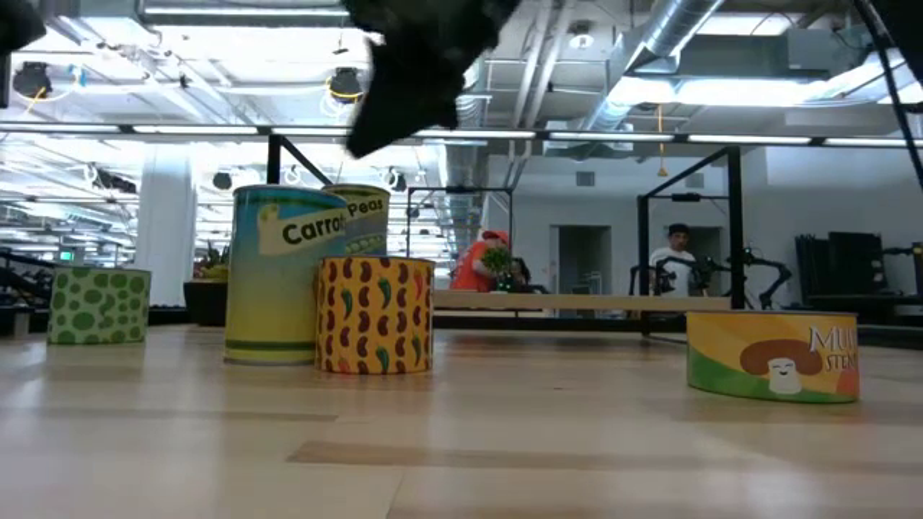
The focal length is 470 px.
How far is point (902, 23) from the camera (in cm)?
38.0
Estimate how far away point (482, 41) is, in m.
0.346
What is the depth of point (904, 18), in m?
0.376
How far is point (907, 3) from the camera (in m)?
0.370
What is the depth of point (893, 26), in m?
0.386
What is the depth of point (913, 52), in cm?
38.2
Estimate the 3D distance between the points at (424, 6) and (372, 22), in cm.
13.0
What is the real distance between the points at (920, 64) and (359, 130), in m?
0.453
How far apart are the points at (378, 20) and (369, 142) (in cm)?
10.2
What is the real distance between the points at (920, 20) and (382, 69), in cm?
42.0
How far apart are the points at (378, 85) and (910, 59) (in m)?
0.433
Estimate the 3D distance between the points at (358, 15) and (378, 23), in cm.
1.6
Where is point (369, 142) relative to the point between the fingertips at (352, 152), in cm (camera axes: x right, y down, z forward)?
1.5, -0.5, -1.0
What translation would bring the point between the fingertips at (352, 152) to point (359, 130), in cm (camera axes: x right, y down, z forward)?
0.9, -1.2, -1.5
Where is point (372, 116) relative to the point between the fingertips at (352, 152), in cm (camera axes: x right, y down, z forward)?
1.9, -2.1, -1.9
